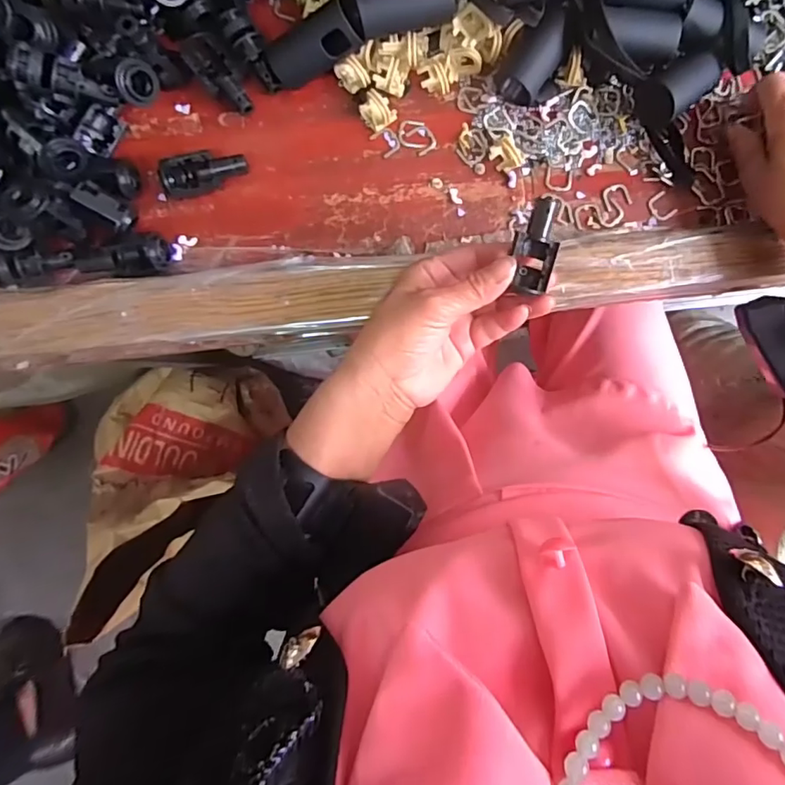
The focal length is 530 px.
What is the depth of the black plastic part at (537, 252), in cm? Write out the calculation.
Endpoints: (544, 196), (526, 296)
Real size ≈ 5.8 cm
Apparent size = √((544 - 526)² + (296 - 196)²) = 102 px
Distance = focal length · real size / apparent size = 530 · 5.8 / 102 = 30.1 cm
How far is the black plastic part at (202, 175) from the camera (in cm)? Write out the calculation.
Endpoints: (159, 182), (248, 163)
Real size ≈ 6.2 cm
Apparent size = √((248 - 159)² + (182 - 163)²) = 91 px
Distance = focal length · real size / apparent size = 530 · 6.2 / 91 = 36.1 cm
